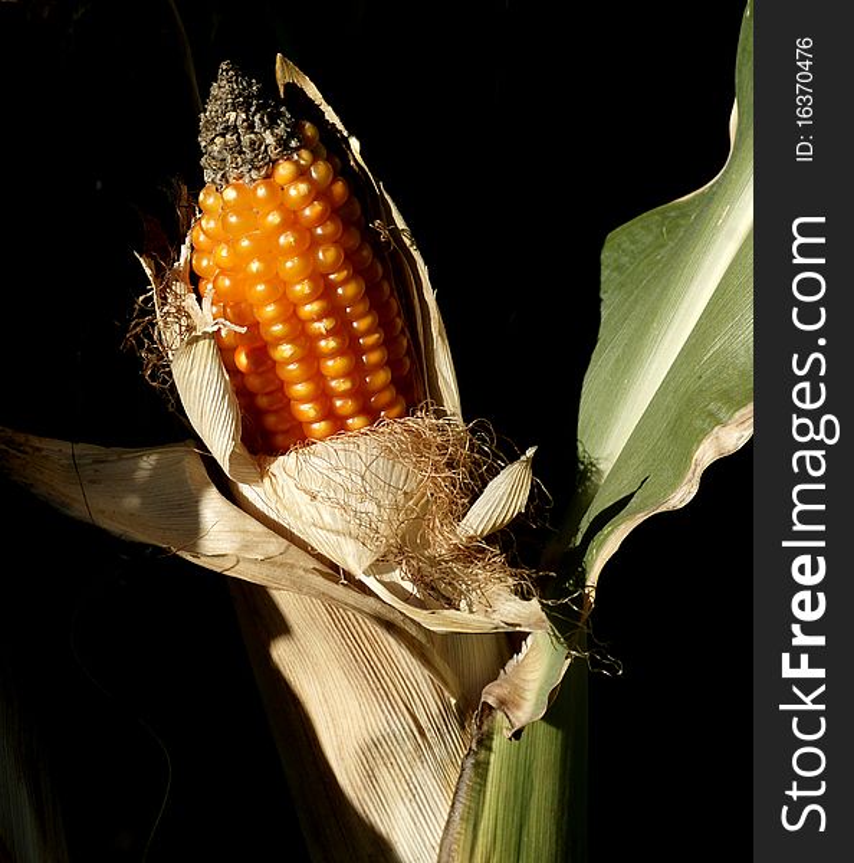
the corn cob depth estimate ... 0.397 m.
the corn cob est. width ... 0.043 m.
